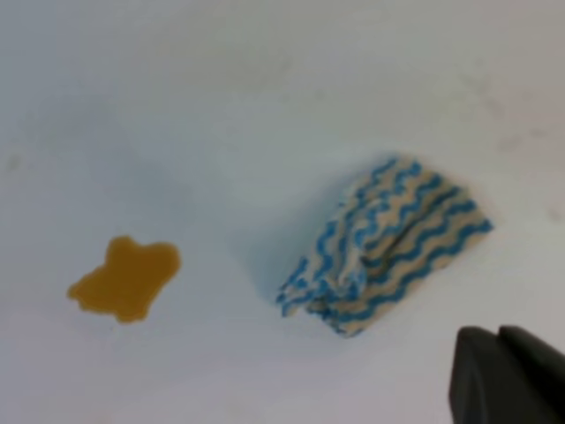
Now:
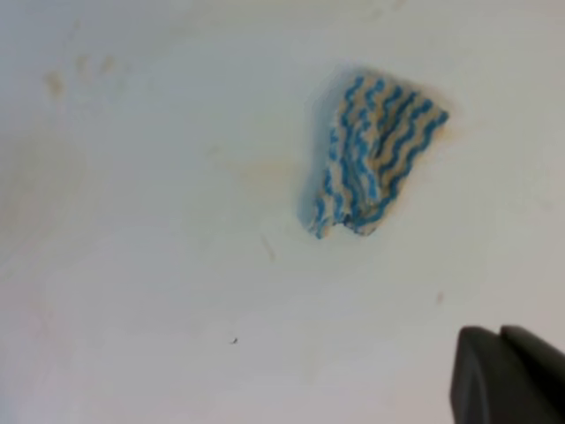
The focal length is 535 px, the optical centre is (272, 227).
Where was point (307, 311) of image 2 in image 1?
[208, 388]
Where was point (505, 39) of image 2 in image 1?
[370, 71]
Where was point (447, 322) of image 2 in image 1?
[366, 371]
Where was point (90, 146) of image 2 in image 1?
out of view
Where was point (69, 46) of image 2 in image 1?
out of view
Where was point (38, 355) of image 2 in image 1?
out of view
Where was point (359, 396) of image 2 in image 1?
out of view
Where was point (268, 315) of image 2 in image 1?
[164, 402]
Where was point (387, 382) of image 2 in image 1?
out of view
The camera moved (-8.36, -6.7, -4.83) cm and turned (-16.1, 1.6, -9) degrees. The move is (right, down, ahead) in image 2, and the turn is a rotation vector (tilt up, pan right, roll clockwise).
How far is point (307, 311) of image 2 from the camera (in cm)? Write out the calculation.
In image 1: (208, 388)
Lens distortion: small
Corrected for the turn = (208, 388) rotated by (16.1, -1.6, 9) degrees = (184, 221)
Disparity in x = 184 - 307 = -123 px
Pixels from centre = 184 - 272 = -88 px
Depth = (focal length * move right - pixels from centre * move ahead) / disparity = (535 * (-8.36) - (-88) * (-4.83)) / (-123) = (-4472.6 - 425.04) / (-123) = -4897.64 / (-123) = 39.8 cm
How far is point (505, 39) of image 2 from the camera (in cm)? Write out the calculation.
In image 1: (370, 71)
Lens distortion: small
Corrected for the turn = (370, 71) rotated by (16.1, -1.6, 9) degrees = (405, -90)
Disparity in y = -90 - 39 = -129 px
Pixels from centre = -90 - 227 = -317 px
Depth = (focal length * move down - pixels from centre * move ahead) / disparity = (535 * (-6.7) - (-317) * (-4.83)) / (-129) = (-3584.5 - 1531.11) / (-129) = -5115.61 / (-129) = 39.7 cm
